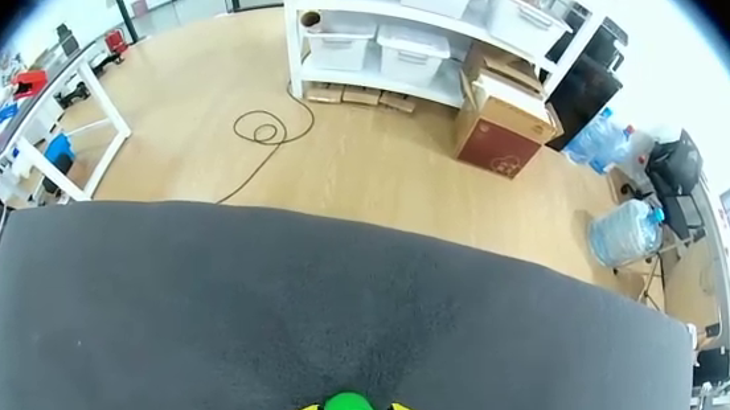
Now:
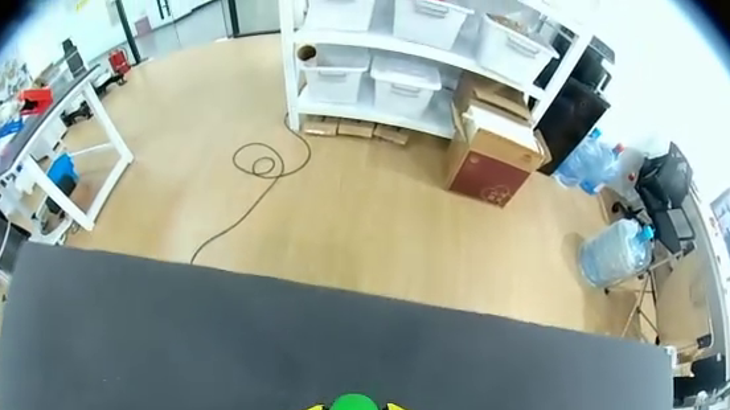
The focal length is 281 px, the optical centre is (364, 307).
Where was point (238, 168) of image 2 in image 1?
[239, 136]
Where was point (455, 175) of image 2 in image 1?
[464, 143]
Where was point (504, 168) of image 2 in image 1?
[515, 138]
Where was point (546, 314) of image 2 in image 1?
hidden
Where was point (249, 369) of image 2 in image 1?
[237, 319]
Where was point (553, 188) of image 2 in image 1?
[563, 164]
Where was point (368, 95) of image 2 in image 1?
[374, 62]
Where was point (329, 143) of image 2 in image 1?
[334, 110]
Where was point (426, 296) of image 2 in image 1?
hidden
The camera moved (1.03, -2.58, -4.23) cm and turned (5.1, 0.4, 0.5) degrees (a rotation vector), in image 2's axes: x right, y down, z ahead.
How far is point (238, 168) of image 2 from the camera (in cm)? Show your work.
Match in image 1: (239, 136)
Lens distortion: too large to triangulate
Estimated depth ≈ 114.1 cm
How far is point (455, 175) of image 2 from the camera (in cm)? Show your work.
Match in image 1: (464, 143)
Lens distortion: too large to triangulate
Estimated depth ≈ 108.3 cm
